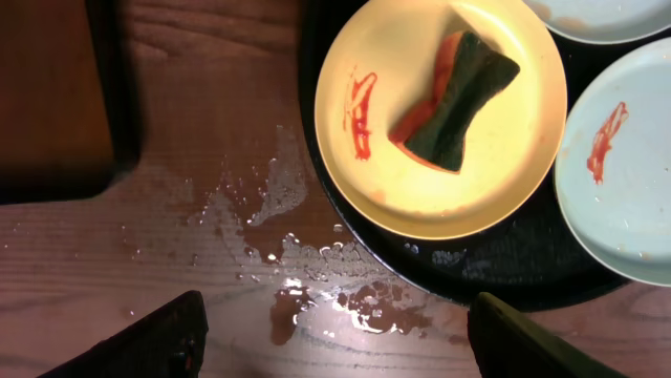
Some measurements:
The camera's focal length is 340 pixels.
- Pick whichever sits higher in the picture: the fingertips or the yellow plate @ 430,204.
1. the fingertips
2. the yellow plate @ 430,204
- 2.
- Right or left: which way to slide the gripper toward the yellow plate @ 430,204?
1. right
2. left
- 1.
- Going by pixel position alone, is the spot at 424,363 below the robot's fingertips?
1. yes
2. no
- 1.
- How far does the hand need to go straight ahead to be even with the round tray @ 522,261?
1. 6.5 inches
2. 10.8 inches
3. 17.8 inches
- 1.
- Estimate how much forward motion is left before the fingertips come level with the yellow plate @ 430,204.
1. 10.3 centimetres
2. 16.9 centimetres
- 2.
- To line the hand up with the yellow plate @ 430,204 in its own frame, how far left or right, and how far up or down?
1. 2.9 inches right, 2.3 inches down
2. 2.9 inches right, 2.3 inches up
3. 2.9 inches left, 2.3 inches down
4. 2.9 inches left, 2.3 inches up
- 1.
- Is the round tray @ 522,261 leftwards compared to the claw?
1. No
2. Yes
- 1.
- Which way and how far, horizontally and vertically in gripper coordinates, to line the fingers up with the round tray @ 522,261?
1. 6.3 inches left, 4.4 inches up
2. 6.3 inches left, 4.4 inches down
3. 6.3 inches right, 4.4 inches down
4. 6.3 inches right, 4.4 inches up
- 3.
